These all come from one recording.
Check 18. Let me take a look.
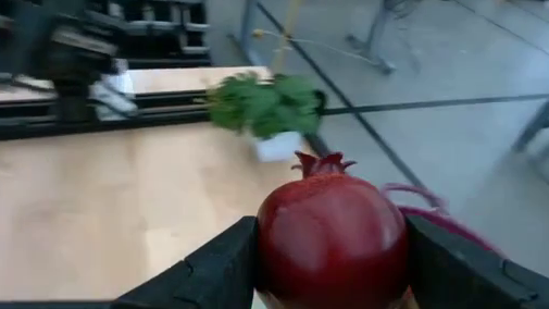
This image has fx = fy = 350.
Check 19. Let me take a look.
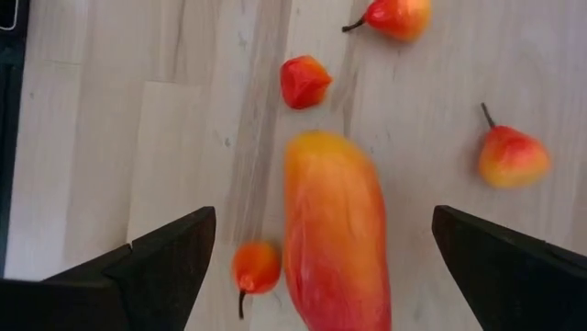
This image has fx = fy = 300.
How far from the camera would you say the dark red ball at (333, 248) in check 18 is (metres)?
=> 0.09 meters
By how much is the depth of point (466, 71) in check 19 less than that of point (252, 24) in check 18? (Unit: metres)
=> 2.74 meters
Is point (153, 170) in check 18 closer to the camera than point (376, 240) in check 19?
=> no
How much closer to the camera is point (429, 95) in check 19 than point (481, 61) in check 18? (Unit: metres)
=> 3.41 meters
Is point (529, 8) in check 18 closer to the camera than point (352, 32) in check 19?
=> no
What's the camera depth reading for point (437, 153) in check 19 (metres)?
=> 0.18 meters
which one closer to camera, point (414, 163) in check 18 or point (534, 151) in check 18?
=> point (414, 163) in check 18
